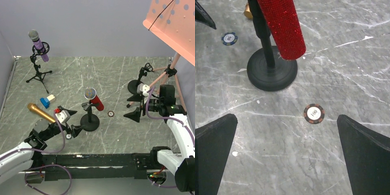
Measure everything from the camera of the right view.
The chip seen at (314, 113) lies ahead of the gripper tips, along the gripper axis, by 4.4 in.
From the fingertips, the distance to the red microphone seen at (285, 26) comes to 4.7 in.
From the viewpoint of this photo, the stand seen at (272, 75) is 14.3 in away.
